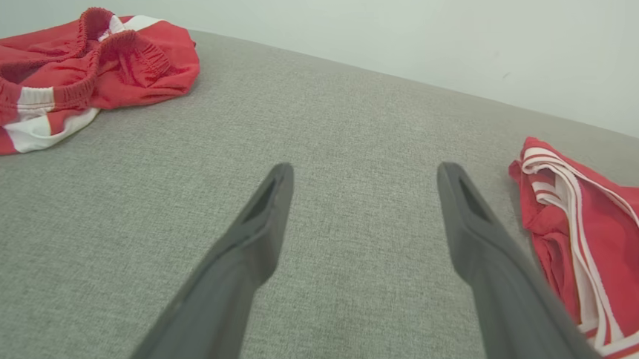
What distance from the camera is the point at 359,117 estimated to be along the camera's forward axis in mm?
343

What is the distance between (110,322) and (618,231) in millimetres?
322

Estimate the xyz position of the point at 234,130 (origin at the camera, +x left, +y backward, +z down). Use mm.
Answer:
(69, -300, -41)

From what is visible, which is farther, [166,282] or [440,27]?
[440,27]

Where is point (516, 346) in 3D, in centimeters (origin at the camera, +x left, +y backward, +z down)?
(-3.5, -6.0, 3.0)

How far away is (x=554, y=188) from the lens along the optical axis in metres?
0.25

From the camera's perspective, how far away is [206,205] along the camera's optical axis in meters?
0.24

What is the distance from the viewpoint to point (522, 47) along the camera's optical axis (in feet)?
1.94

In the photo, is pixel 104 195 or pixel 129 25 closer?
pixel 104 195

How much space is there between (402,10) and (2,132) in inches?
22.04

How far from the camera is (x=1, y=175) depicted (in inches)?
9.52

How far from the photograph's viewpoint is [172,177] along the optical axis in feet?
0.83

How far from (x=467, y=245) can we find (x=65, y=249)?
0.22 m

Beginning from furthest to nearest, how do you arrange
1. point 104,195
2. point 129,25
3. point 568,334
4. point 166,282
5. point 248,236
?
point 129,25 → point 104,195 → point 166,282 → point 248,236 → point 568,334

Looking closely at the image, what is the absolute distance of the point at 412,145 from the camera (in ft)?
1.04

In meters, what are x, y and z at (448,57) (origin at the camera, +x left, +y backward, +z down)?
(-0.237, -0.625, -0.225)

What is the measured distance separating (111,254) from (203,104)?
0.16 meters

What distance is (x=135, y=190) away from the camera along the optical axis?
242 millimetres

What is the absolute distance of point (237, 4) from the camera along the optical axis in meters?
0.64

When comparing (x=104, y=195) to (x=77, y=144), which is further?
(x=77, y=144)

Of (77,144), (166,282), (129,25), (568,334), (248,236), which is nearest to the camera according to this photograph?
(568,334)

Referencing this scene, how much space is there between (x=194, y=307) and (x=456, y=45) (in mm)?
662

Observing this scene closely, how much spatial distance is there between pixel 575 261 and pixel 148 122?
32.8 centimetres
